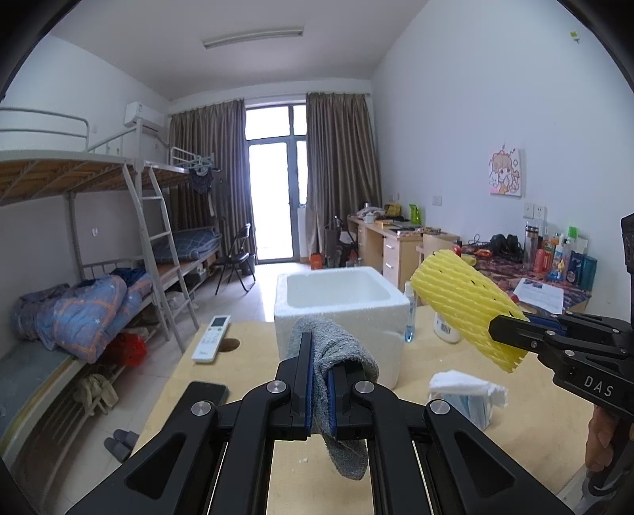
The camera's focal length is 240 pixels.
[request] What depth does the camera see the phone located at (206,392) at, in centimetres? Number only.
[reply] 33.6
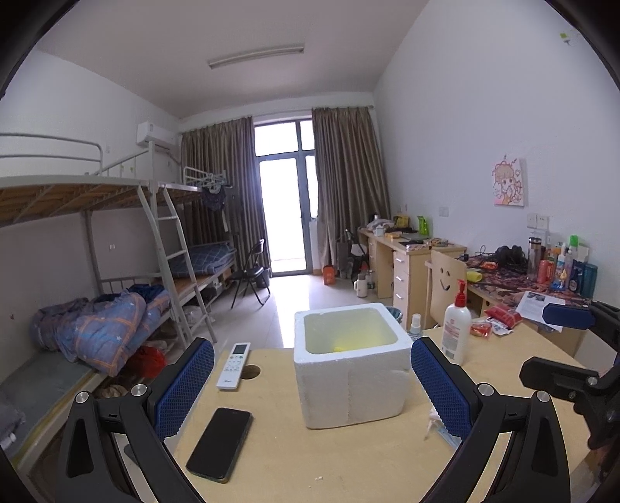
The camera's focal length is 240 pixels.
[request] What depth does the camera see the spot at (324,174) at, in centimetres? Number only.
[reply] 342.6
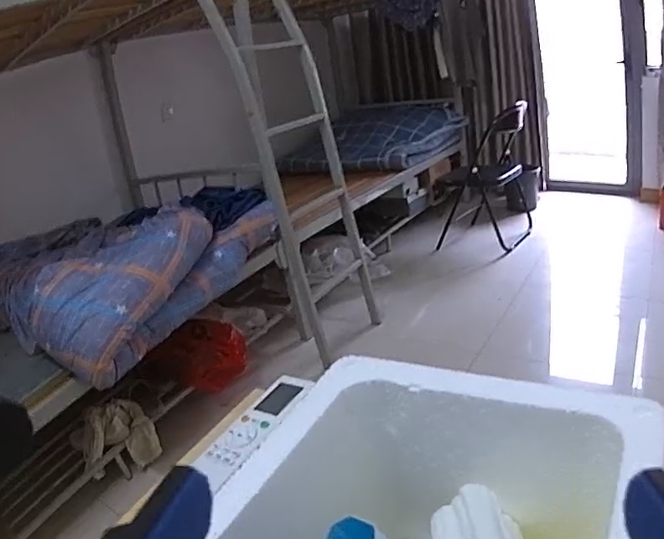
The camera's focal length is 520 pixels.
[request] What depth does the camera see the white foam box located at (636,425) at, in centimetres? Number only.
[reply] 18.8
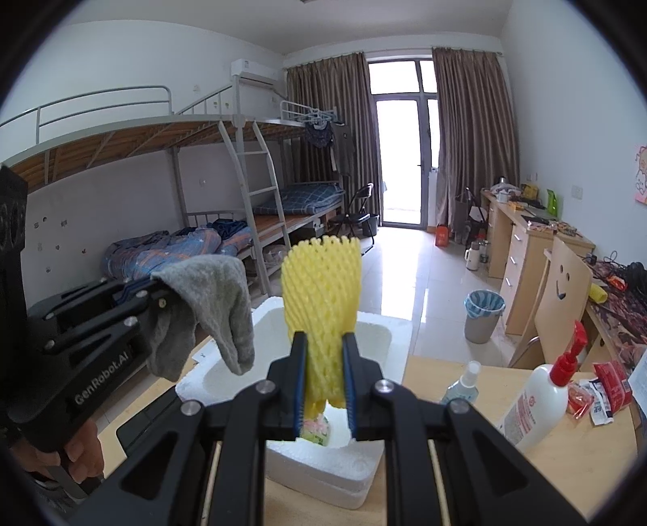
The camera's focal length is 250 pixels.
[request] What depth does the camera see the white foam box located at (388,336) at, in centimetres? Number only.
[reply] 23.6
